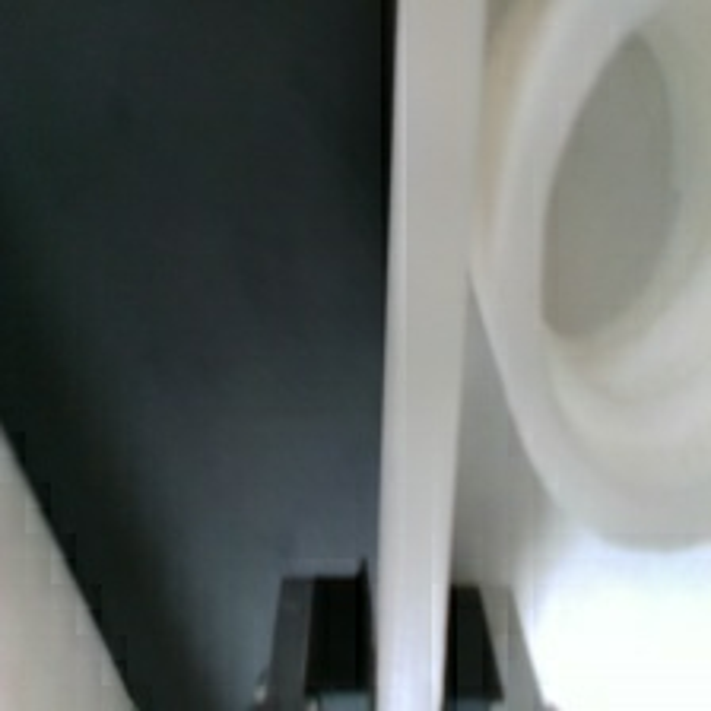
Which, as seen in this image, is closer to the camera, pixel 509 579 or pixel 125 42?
pixel 125 42

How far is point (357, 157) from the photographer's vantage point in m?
0.09

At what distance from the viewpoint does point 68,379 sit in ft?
0.37

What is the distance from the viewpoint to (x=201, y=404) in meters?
0.11

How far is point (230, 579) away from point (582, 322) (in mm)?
86

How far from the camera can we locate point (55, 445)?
0.388ft

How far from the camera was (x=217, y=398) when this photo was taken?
0.11 m

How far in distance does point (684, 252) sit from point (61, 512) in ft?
0.47

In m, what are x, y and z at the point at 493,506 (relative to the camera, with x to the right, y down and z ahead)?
(0.030, 0.020, 0.115)

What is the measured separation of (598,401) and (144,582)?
0.351 feet

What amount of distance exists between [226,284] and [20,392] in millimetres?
55

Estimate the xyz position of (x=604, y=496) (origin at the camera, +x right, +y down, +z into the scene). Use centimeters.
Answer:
(5.1, 1.7, 10.6)

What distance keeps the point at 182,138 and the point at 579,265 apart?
0.274 feet

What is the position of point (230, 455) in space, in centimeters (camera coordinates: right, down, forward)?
(-2.9, 1.3, 11.1)

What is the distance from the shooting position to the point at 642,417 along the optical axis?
0.347ft

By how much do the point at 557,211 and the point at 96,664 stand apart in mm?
125

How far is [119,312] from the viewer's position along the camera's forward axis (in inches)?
4.27

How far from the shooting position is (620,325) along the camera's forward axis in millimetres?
109

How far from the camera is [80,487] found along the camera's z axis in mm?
120
